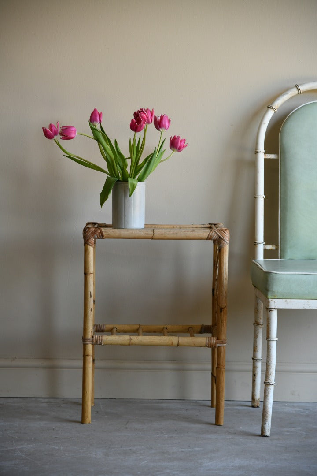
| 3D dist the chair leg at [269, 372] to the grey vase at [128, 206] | 0.58 m |
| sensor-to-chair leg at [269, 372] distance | 1.86 m |
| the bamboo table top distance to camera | 1.91 m |
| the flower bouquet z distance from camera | 1.97 m |
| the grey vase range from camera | 1.95 m |
